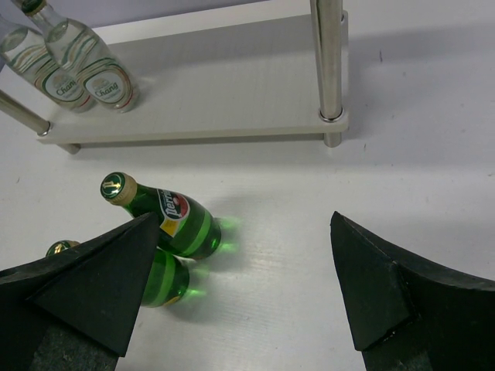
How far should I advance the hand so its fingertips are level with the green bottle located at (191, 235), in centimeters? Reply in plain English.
Close to 8.9 cm.
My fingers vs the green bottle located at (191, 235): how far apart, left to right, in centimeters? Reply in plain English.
Approximately 6.4 cm to the left.
